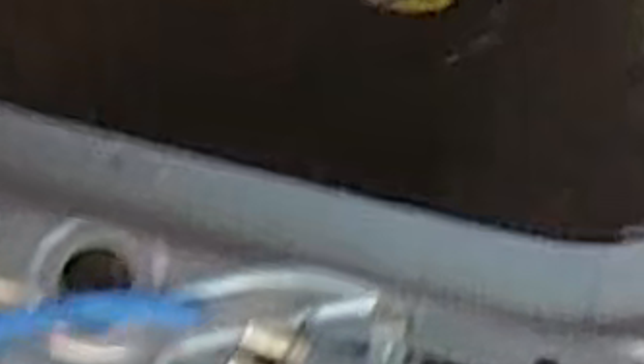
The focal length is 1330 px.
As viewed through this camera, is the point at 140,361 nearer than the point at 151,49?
Yes

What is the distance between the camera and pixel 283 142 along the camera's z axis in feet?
5.357

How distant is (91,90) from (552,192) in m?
0.571

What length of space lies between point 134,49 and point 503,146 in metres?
0.460

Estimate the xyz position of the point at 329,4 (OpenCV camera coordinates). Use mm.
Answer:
(10, -223, 1672)

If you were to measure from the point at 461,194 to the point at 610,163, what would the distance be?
19.1 cm

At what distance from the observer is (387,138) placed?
1615 millimetres

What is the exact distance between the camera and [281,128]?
64.02 inches

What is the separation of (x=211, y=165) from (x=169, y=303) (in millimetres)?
107

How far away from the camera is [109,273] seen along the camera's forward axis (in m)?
0.611

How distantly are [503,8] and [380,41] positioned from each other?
18.2cm

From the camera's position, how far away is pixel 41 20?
5.191 feet

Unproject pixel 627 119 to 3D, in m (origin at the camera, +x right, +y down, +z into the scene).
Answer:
(0.358, -0.074, 1.532)

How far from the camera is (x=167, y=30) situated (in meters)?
1.625

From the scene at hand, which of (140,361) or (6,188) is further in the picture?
(6,188)

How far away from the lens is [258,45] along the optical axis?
1626mm

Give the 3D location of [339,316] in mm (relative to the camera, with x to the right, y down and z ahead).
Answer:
(8, 60, 597)

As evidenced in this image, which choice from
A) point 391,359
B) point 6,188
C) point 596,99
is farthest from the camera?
point 596,99

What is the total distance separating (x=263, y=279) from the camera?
0.600 m

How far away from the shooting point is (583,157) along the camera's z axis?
1.579 meters

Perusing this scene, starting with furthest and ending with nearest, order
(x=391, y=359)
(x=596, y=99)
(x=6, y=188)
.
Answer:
(x=596, y=99)
(x=6, y=188)
(x=391, y=359)

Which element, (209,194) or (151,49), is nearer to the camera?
(209,194)

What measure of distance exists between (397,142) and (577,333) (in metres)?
1.023
